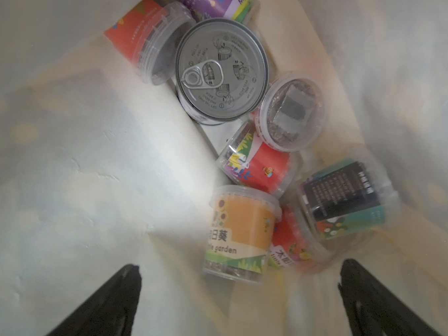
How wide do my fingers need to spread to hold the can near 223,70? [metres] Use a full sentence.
Width-wise, the can near 223,70 comes in at 0.076 m.
